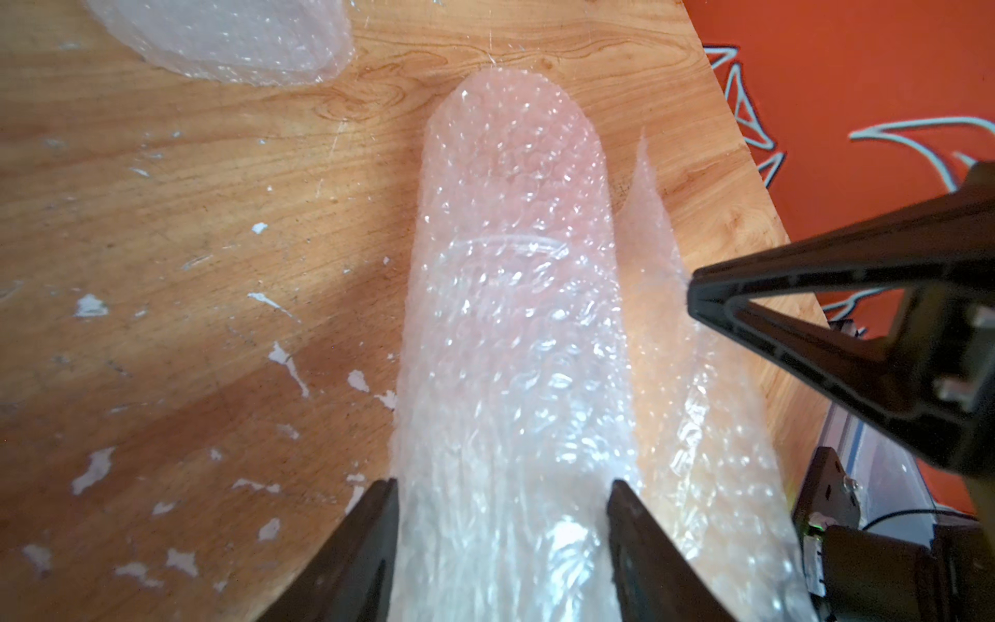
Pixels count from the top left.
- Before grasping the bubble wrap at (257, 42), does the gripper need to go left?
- Yes
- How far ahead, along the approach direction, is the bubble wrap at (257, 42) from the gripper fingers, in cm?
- About 11.2 cm
